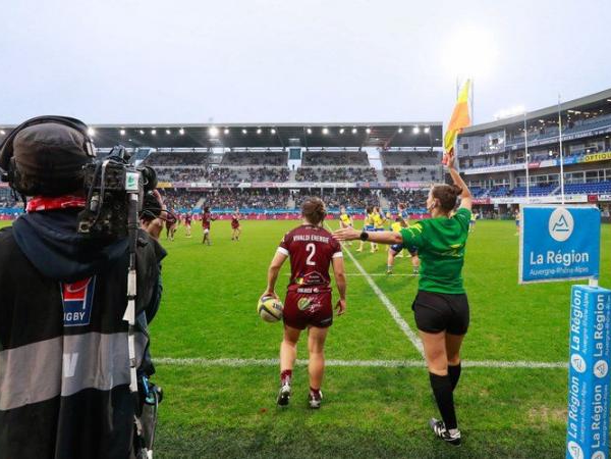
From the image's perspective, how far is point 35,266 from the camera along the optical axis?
1276mm

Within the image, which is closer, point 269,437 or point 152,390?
point 152,390

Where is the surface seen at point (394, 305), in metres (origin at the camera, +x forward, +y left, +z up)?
(7.75, -1.87, -1.59)

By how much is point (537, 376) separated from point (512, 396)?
28.3 inches

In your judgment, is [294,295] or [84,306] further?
[294,295]

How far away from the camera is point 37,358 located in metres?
1.31

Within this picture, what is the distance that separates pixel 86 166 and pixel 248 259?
506 inches

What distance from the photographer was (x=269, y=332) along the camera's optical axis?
6.09 meters

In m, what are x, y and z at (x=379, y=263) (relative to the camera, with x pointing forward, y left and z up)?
(13.42, -2.68, -1.24)

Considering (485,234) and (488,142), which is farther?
(488,142)

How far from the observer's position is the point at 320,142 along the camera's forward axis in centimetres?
6284

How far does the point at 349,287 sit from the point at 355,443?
21.1 ft

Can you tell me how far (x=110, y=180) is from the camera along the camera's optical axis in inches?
53.2

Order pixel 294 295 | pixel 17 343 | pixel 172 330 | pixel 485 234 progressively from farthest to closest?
pixel 485 234
pixel 172 330
pixel 294 295
pixel 17 343

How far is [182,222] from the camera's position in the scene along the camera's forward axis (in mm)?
36055

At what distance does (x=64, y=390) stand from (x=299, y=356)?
13.5ft

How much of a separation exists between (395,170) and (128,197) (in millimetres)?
67802

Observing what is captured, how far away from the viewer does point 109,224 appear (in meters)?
1.33

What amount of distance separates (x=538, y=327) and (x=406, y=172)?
62190 mm

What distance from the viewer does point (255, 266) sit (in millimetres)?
12533

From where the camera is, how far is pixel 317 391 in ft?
12.7

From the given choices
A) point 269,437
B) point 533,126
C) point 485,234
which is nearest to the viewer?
point 269,437

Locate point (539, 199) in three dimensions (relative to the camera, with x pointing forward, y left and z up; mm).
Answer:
(47695, -30070, 3866)
